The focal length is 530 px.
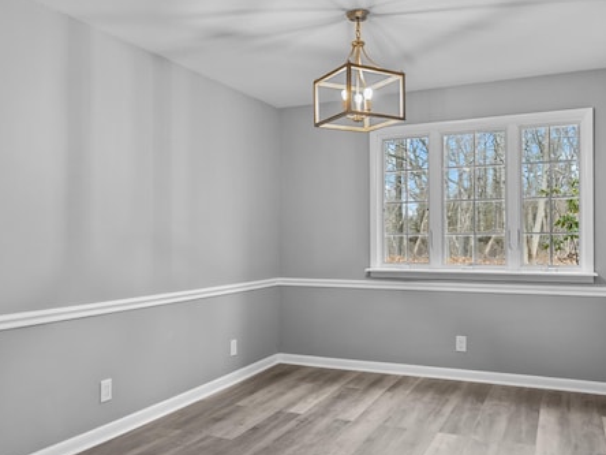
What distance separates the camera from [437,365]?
14.9 feet

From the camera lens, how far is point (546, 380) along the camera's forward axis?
13.6 feet

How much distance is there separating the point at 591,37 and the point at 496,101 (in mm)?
1031

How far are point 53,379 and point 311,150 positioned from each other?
3.06 m

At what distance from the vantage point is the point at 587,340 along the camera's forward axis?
4033 millimetres

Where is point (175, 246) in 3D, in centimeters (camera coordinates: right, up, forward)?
(-93, -14, 388)

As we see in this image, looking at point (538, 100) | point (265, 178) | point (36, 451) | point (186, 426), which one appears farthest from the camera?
point (265, 178)

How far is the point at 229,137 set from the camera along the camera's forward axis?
453 cm

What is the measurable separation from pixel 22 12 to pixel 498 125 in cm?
350

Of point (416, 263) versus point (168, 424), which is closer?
point (168, 424)

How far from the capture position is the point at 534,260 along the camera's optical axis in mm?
4288

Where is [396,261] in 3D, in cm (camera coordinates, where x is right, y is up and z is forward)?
(86, -31, 481)

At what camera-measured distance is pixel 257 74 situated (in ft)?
13.8

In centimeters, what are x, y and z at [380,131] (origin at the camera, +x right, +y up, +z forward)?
(71, 87, 481)

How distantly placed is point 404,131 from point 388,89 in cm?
41

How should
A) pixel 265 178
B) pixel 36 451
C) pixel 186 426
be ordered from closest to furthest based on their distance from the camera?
pixel 36 451 → pixel 186 426 → pixel 265 178

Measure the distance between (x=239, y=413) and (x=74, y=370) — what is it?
1.18 metres

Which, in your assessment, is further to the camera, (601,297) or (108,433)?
(601,297)

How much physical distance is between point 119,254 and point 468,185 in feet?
9.50

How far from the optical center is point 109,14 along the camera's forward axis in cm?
310

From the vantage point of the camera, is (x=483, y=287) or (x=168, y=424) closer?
(x=168, y=424)

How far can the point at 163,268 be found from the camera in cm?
376

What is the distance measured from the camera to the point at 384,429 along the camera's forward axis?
133 inches
